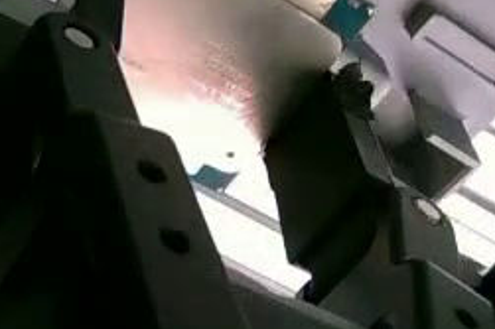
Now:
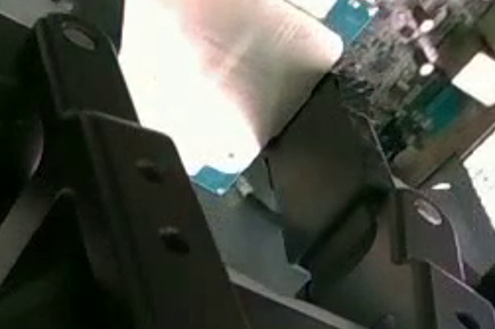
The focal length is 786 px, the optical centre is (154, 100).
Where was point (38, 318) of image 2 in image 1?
on the gripper
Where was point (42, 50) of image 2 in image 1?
on the gripper
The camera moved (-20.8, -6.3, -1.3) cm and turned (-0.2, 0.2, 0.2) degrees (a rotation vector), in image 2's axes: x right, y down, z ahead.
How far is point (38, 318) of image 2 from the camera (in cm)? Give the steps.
Same point in image 1: it moves with the camera, so can't triangulate
Depth by eye ≈ 7.3 cm
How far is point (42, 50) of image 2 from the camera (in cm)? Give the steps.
Same point in image 1: it moves with the camera, so can't triangulate
Depth by eye ≈ 10.4 cm
